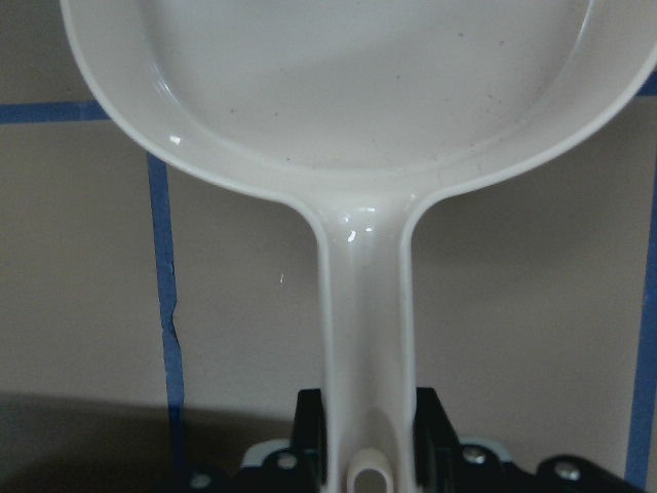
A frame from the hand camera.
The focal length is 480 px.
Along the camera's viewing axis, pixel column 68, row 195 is 25 centimetres out.
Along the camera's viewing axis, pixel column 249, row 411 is 26 centimetres out.
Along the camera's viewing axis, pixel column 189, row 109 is 21 centimetres out.
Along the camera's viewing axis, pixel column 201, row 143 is 20 centimetres out.
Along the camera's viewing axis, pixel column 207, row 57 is 21 centimetres out.
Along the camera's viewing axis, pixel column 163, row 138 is 18 centimetres out.
